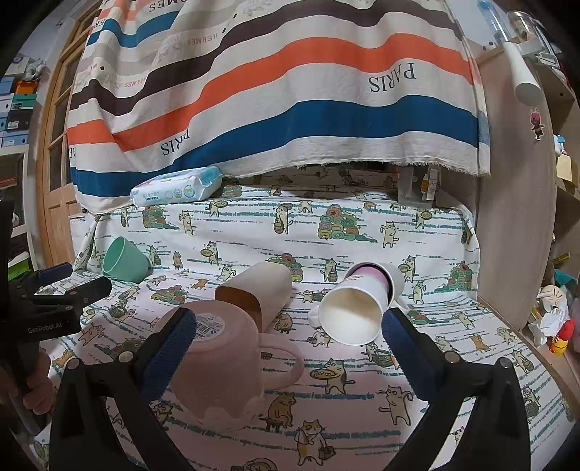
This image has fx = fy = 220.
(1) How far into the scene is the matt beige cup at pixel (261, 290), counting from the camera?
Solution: 26.2 cm
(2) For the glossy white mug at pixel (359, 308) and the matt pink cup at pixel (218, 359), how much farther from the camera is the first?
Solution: 15.5 cm
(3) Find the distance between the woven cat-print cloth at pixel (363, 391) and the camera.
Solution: 17.4 cm
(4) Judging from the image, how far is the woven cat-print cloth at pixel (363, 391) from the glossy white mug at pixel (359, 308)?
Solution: 11.9 cm
